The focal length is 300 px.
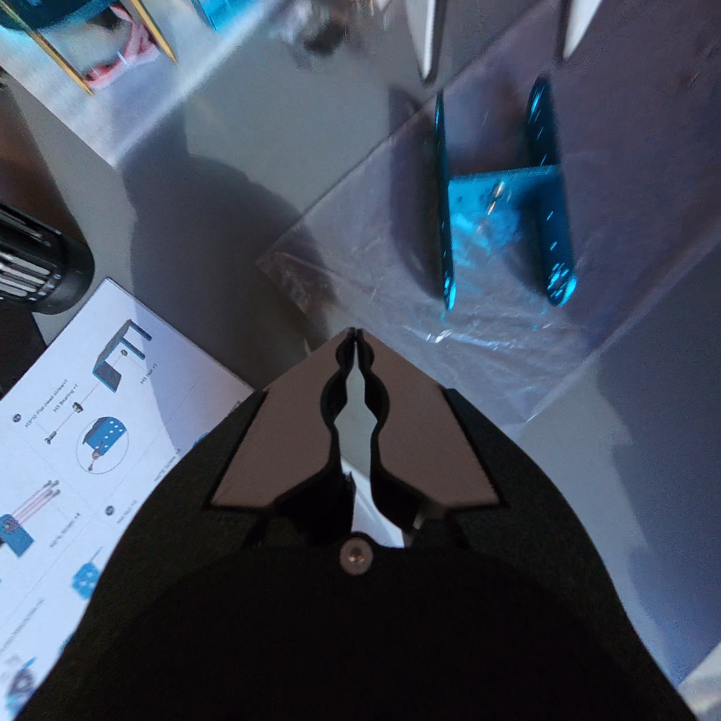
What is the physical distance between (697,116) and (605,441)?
19.0 centimetres

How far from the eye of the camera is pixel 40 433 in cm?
18.7

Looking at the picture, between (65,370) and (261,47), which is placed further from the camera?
(261,47)

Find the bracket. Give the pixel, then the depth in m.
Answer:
(503, 202), 0.169 m

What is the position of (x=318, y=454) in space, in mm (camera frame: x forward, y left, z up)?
(74, 10, -23)

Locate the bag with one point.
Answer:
[361,263]

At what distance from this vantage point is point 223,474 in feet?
0.23

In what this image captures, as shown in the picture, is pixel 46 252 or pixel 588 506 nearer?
pixel 588 506

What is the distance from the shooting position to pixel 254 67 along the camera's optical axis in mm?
220

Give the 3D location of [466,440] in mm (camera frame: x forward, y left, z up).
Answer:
(78, -27, -21)

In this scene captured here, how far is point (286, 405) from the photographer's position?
89mm

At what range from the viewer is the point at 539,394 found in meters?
0.16

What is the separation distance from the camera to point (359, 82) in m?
0.20

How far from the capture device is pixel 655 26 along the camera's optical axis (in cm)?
18.2

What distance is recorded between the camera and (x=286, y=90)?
21.3 centimetres

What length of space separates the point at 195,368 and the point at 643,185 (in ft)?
0.91

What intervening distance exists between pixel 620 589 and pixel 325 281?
210 mm

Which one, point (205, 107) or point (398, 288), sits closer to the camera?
point (398, 288)

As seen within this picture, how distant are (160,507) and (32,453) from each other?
201 millimetres
